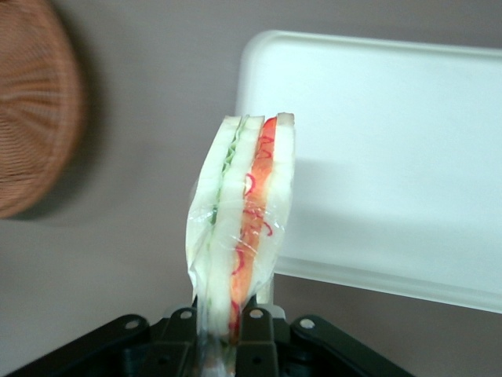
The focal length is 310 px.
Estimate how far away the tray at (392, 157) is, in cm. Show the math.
True size ≈ 26.9 cm
Opposite edges: (362, 288), (383, 41)
Size in pixels = √((383 - 362)² + (288 - 41)²) = 248 px
Depth = focal length · true size / size in pixels = 310 · 26.9 / 248 = 33.6 cm
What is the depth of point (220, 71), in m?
0.341
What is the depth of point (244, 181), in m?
0.144
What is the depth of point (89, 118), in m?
0.372
